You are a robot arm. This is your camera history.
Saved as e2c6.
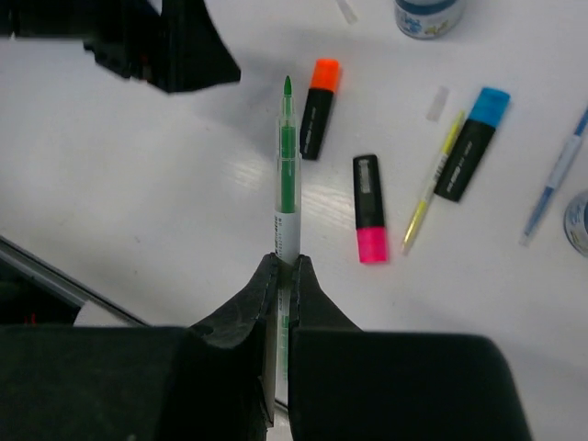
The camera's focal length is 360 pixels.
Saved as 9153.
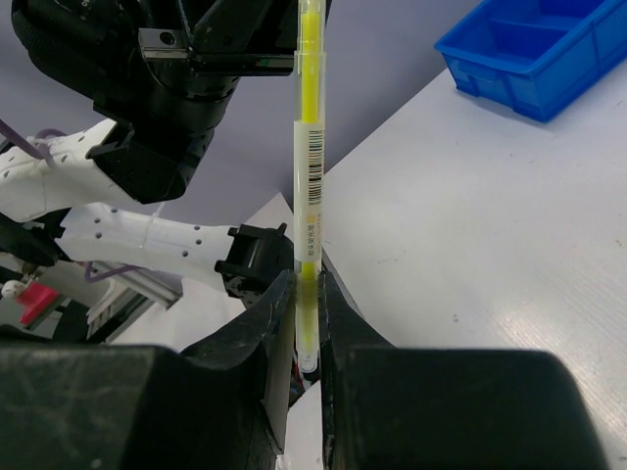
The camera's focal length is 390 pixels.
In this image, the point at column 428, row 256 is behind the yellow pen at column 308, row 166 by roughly 335 mm.
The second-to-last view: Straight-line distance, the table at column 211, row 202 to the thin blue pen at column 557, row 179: 339 mm.
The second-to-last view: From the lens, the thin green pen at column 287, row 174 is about 126 mm away.
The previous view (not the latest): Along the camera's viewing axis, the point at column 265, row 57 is 410 mm out.
